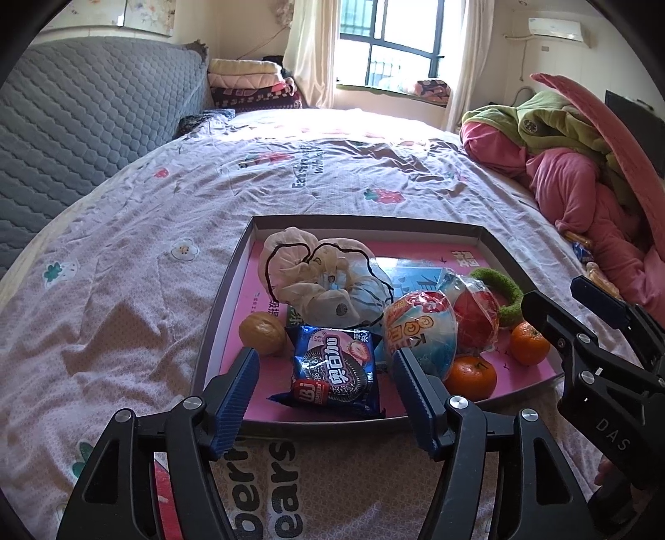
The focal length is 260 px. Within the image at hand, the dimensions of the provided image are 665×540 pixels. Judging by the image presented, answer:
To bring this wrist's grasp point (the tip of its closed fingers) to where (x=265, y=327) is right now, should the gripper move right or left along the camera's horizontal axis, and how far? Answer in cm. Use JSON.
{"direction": "left", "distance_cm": 4.2}

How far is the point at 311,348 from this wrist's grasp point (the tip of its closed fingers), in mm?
28

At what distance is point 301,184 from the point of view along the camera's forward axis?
41.1 centimetres

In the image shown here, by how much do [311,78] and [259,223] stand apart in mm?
2410

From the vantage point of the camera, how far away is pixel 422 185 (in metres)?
0.470

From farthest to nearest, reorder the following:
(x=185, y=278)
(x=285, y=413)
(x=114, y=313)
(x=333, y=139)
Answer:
(x=333, y=139)
(x=185, y=278)
(x=114, y=313)
(x=285, y=413)

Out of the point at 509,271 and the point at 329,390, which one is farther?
the point at 509,271

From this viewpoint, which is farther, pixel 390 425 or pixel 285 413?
pixel 285 413

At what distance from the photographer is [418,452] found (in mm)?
130

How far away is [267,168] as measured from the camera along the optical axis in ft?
1.478

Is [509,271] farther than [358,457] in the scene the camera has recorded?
Yes

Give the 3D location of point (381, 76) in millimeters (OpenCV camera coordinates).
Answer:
(691, -2720, 2465)

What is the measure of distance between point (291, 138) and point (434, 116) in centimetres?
257.5

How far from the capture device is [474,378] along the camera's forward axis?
0.449ft

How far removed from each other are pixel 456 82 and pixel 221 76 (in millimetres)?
2370

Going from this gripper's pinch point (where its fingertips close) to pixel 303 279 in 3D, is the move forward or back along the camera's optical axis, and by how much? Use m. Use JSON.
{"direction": "forward", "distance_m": 0.054}

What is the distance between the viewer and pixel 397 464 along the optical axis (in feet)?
0.410

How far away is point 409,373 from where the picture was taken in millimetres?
92

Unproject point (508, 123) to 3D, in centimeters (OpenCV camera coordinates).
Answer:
(67.0, -60.3, 63.5)

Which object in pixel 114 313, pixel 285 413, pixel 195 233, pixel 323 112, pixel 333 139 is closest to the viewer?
pixel 285 413

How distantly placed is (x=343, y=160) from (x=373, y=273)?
0.404 metres

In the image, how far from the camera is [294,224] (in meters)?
0.289

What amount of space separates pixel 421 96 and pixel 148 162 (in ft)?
9.218

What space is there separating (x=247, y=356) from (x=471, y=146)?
1012 mm

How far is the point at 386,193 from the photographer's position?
416 mm

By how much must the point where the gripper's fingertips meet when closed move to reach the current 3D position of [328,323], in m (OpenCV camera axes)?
(0.000, -0.008, 0.048)

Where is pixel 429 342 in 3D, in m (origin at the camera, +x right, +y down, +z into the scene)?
(0.058, 0.033, 0.136)
